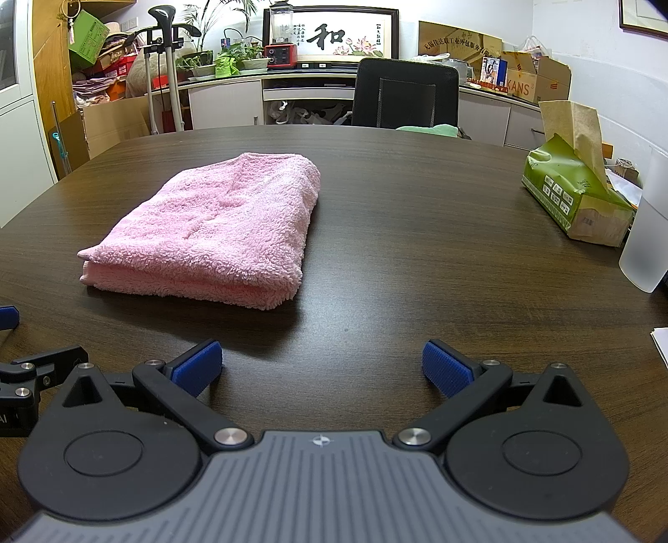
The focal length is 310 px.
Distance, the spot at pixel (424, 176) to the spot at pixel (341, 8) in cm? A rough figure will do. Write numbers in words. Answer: one hundred eighty-five centimetres
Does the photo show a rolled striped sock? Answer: no
